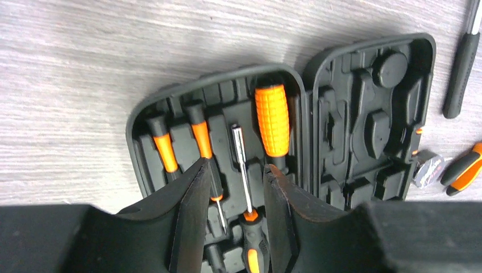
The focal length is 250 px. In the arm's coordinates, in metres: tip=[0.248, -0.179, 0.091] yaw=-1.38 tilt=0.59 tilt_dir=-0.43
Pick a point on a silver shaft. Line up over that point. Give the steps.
Silver shaft: at (236, 129)
Going straight down, the gripper lands at: (212, 134)
Gap right in the picture ≈ 0.020 m
Gap up in the picture ≈ 0.003 m
Picture right, in the arm's axes = (cos(yaw), sin(yaw)) = (cos(-1.38), sin(-1.38)) = (0.190, -0.982)
Picture up, in the arm's axes = (-sin(yaw), cos(yaw)) = (0.982, 0.190)
Move = gap right · picture right + gap up · picture up = 0.020 · (0.190, -0.982) + 0.003 · (0.982, 0.190) = (0.007, -0.019) m
Target = tip + move = (0.248, -0.179) + (0.007, -0.019) = (0.255, -0.198) m
Distance to move = √(0.007² + (-0.019)²) = 0.02025 m
Already lined up (within 0.02 m)? 0.02025 ≥ 0.02, so no
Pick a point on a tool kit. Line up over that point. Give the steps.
Tool kit: at (328, 123)
Going straight down, the gripper lands at: (212, 134)
Gap right in the picture ≈ 0.122 m
Gap up in the picture ≈ -0.008 m, after correcting for the viewing angle (in raw pixels, the point is above the landing spot)
Picture right, in the arm's axes = (cos(yaw), sin(yaw)) = (cos(-1.38), sin(-1.38)) = (0.190, -0.982)
Picture up, in the arm's axes = (-sin(yaw), cos(yaw)) = (0.982, 0.190)
Move = gap right · picture right + gap up · picture up = 0.122 · (0.190, -0.982) + (-0.008) · (0.982, 0.190) = (0.015, -0.121) m
Target = tip + move = (0.248, -0.179) + (0.015, -0.121) = (0.263, -0.300) m
Distance to move = √(0.015² + (-0.121)²) = 0.122 m
Already lined up (within 0.02 m)? 0.122 ≥ 0.02, so no
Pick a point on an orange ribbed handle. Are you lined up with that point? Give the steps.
Orange ribbed handle: at (271, 106)
Going straight down, the gripper lands at: (212, 134)
Gap right in the picture ≈ 0.050 m
Gap up in the picture ≈ 0.020 m
Picture right, in the arm's axes = (cos(yaw), sin(yaw)) = (cos(-1.38), sin(-1.38)) = (0.190, -0.982)
Picture up, in the arm's axes = (-sin(yaw), cos(yaw)) = (0.982, 0.190)
Move = gap right · picture right + gap up · picture up = 0.050 · (0.190, -0.982) + 0.020 · (0.982, 0.190) = (0.029, -0.045) m
Target = tip + move = (0.248, -0.179) + (0.029, -0.045) = (0.277, -0.224) m
Distance to move = √(0.029² + (-0.045)²) = 0.054 m
Lined up (within 0.02 m)? 0.054 ≥ 0.02, so no
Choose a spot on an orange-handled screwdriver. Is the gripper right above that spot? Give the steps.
Orange-handled screwdriver: at (195, 112)
Going straight down, the gripper lands at: (212, 134)
Gap right in the picture ≈ -0.012 m
Gap up in the picture ≈ 0.021 m
Picture right, in the arm's axes = (cos(yaw), sin(yaw)) = (cos(-1.38), sin(-1.38)) = (0.190, -0.982)
Picture up, in the arm's axes = (-sin(yaw), cos(yaw)) = (0.982, 0.190)
Move = gap right · picture right + gap up · picture up = -0.012 · (0.190, -0.982) + 0.021 · (0.982, 0.190) = (0.018, 0.016) m
Target = tip + move = (0.248, -0.179) + (0.018, 0.016) = (0.266, -0.163) m
Distance to move = √(0.018² + 0.016²) = 0.024 m
Lined up (within 0.02 m)? 0.024 ≥ 0.02, so no
